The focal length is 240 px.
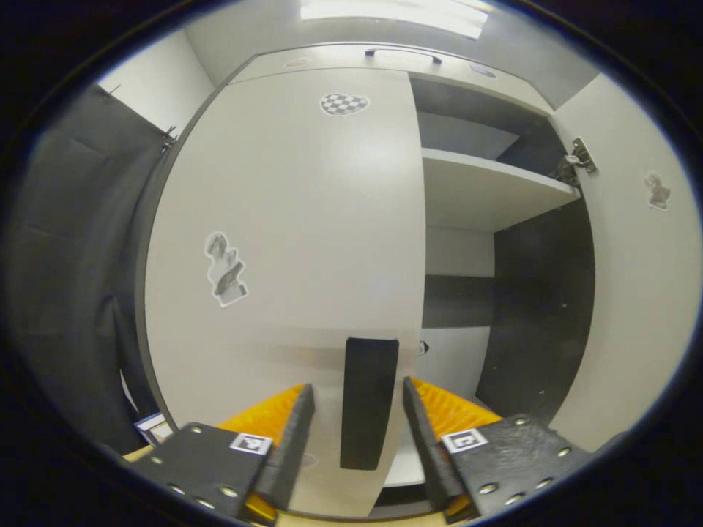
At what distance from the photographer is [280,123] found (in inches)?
7.30

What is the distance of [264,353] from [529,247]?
1.450 ft

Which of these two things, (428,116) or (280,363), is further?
(428,116)

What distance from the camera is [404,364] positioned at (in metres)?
0.157

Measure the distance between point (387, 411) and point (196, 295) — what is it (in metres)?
0.177

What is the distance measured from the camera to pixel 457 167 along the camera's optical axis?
8.70 inches

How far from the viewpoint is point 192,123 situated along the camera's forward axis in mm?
190

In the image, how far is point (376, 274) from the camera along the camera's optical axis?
16.7 centimetres

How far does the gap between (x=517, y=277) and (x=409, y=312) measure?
34.6cm

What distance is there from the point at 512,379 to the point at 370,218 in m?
0.448

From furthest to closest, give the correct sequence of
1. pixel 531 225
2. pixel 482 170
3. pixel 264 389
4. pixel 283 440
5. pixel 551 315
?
pixel 531 225 → pixel 551 315 → pixel 482 170 → pixel 264 389 → pixel 283 440

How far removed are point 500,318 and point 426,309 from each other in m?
0.170

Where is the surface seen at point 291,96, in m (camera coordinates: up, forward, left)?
(0.213, 0.192, 0.069)

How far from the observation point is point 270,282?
0.545ft

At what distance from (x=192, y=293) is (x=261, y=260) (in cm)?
7.3

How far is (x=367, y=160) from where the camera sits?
179 millimetres

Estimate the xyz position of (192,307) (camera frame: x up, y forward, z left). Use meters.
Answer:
(-0.042, 0.163, 0.137)

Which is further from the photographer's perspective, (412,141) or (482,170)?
(482,170)

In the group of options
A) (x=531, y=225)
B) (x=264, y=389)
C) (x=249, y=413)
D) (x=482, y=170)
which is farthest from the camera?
(x=531, y=225)

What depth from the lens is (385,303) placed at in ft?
0.538

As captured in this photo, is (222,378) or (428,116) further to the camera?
(428,116)

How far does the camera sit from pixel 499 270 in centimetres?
43.4

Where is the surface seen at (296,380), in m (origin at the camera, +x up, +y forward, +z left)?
(-0.103, 0.157, 0.043)
